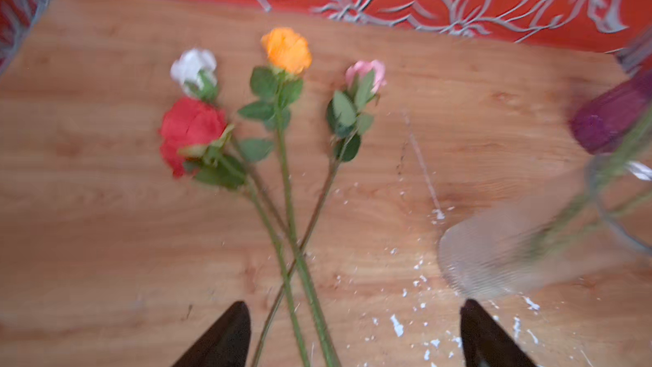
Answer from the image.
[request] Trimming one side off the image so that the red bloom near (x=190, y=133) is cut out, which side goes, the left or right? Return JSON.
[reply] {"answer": "left"}
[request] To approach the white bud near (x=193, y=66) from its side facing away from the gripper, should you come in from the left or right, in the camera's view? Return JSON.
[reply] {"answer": "left"}
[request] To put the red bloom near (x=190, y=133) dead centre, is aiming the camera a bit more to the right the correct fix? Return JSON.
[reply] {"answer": "no"}
